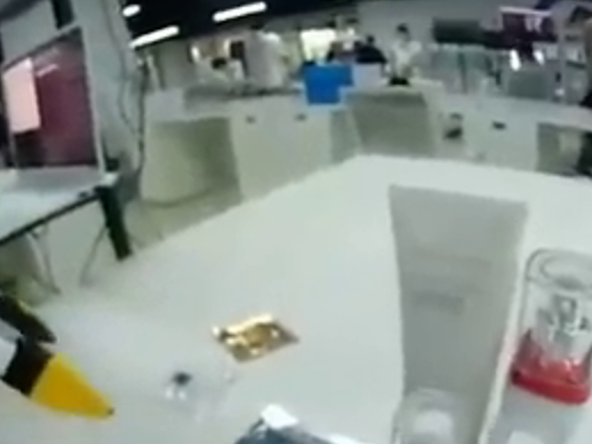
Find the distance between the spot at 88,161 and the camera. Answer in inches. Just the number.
26.9
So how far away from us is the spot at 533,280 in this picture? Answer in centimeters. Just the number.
17.8
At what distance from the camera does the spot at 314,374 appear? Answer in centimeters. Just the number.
39.5
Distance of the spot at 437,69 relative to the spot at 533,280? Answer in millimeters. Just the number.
5148
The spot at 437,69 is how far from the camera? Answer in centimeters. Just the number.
483.6
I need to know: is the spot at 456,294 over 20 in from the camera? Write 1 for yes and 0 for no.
0
